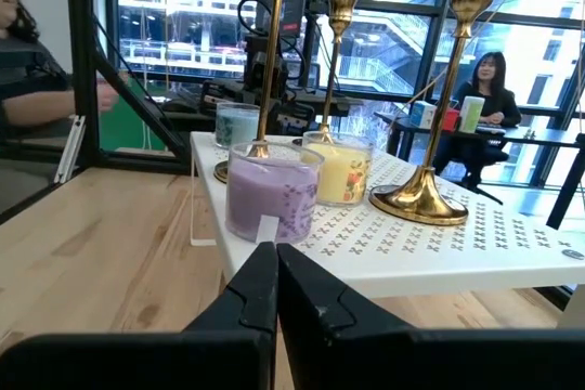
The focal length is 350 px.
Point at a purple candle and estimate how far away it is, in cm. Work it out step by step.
Location: (273, 183)
Opposite edges: (227, 189), (316, 195)
Apparent size = √((316 - 227)² + (195 - 189)²) = 89 px
True size ≈ 4.7 cm
Depth = focal length × true size / apparent size = 350 × 4.7 / 89 = 18.5 cm
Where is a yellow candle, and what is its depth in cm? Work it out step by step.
Location: (347, 161)
Opposite edges: (337, 145), (337, 204)
Apparent size = 204 - 145 = 59 px
True size ≈ 4.0 cm
Depth = focal length × true size / apparent size = 350 × 4.0 / 59 = 23.7 cm
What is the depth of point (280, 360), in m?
0.311
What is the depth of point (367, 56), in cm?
358.6
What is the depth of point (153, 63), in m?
3.496
